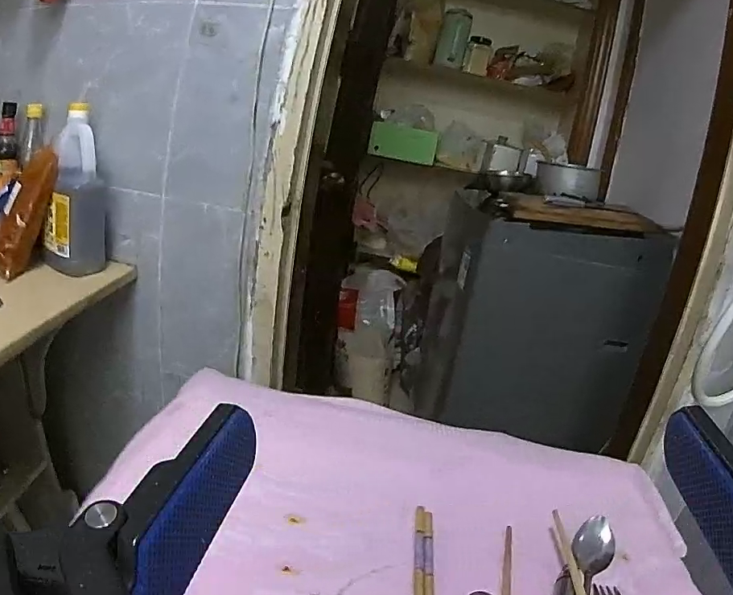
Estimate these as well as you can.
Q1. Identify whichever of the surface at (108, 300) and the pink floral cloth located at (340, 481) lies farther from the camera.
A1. the surface at (108, 300)

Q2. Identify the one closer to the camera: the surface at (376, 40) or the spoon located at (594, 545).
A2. the spoon located at (594, 545)

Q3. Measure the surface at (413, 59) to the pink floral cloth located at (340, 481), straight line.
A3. approximately 1730 mm

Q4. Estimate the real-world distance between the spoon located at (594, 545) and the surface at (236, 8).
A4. approximately 763 mm

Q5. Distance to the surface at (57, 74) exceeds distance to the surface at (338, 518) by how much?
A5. approximately 306 mm

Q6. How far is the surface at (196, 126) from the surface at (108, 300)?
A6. approximately 335 mm

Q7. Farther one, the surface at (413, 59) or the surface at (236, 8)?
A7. the surface at (413, 59)

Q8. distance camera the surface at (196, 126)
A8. approximately 669 mm

